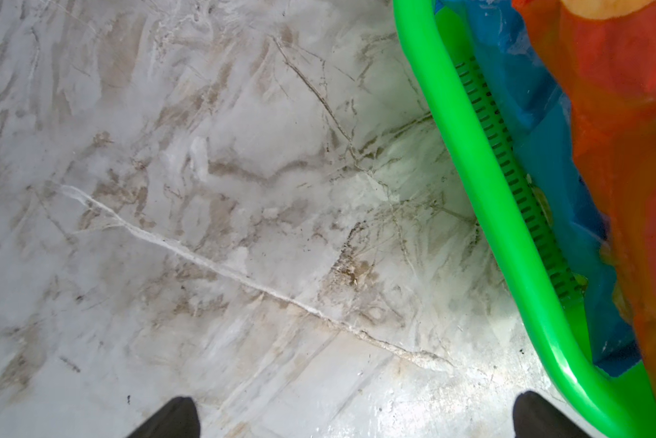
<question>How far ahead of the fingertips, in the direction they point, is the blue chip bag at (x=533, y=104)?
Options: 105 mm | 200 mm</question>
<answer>105 mm</answer>
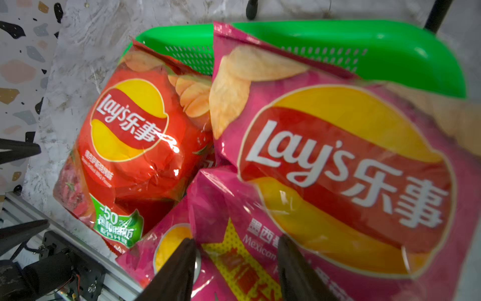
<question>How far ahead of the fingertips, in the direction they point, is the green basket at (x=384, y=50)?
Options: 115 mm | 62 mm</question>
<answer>115 mm</answer>
